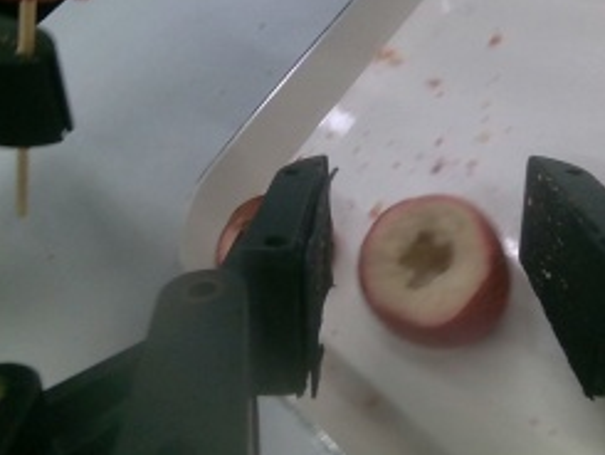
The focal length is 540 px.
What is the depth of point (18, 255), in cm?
22.7
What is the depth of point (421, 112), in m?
0.157
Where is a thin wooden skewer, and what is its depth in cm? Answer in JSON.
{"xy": [28, 48], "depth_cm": 11.2}
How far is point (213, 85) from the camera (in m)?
0.228
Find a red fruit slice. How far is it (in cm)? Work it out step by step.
Position in the image: (433, 263)
Opposite edges: (433, 196), (433, 344)
Apparent span = 344 − 196 = 148 px
Real span ≈ 2.9 cm
Distance = focal length × real span ÷ apparent span = 540 × 2.9 ÷ 148 = 10.6 cm
